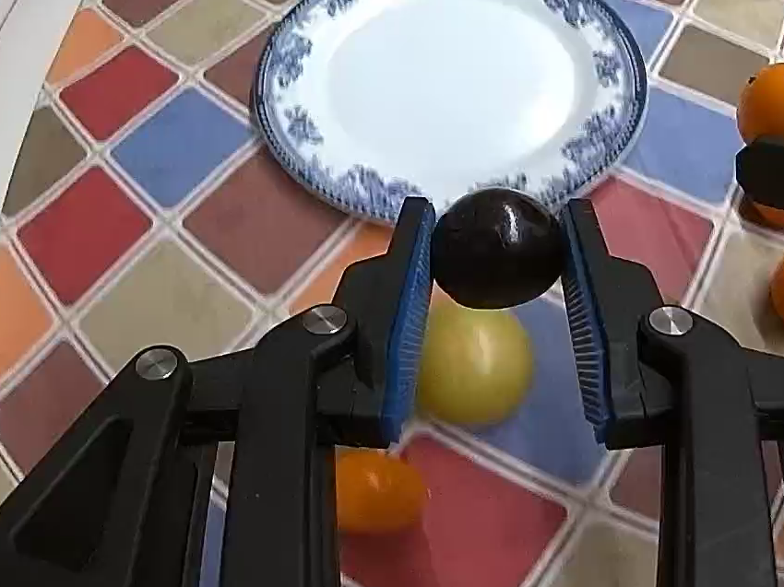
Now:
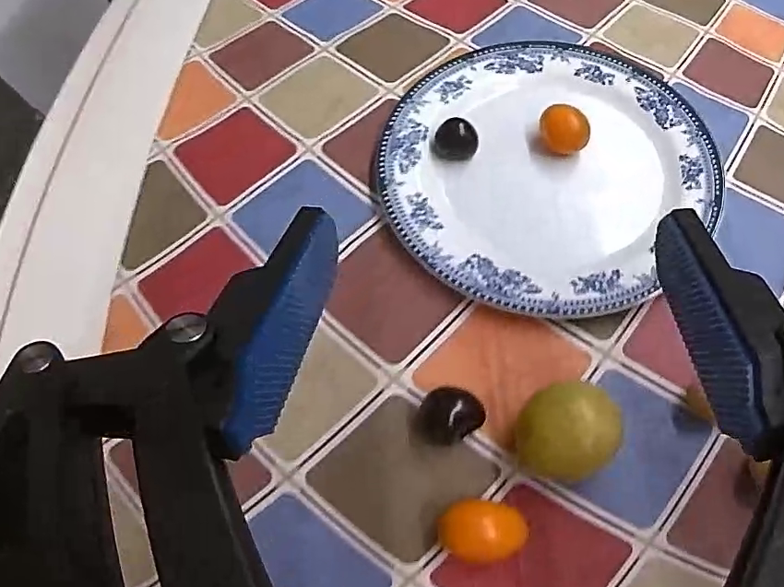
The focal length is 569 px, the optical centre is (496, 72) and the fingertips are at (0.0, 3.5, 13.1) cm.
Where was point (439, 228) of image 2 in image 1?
[318, 141]
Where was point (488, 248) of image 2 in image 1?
[372, 158]
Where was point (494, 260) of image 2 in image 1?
[379, 170]
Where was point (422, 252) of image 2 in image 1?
[299, 168]
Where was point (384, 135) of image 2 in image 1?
[265, 52]
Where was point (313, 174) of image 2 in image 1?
[193, 101]
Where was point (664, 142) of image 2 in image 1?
[575, 41]
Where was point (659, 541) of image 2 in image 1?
[601, 501]
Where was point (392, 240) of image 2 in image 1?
[270, 161]
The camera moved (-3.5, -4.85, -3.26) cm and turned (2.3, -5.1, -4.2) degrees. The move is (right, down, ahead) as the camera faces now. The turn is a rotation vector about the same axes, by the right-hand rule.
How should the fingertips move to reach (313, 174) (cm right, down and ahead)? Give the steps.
In image 1: (193, 101)
Lens distortion: too large to triangulate
Estimated depth ~ 34.7 cm
Right of the camera ~ -11.7 cm
Down from the camera ~ 6.6 cm
From the fingertips = (right, down, depth) - fingertips = (-11.7, 6.6, 34.7) - (0.0, 3.5, 13.1) = (-11.7, 3.1, 21.6) cm
Is that point where the fingertips would close? no
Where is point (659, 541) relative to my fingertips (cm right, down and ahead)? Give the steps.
In image 1: (601, 501)
Lens distortion: too large to triangulate
Estimated depth ~ 18.8 cm
Right of the camera ~ 7.6 cm
Down from the camera ~ 21.8 cm
From the fingertips = (right, down, depth) - fingertips = (7.6, 21.8, 18.8) - (0.0, 3.5, 13.1) = (7.6, 18.3, 5.7) cm
Is that point where the fingertips would close? no
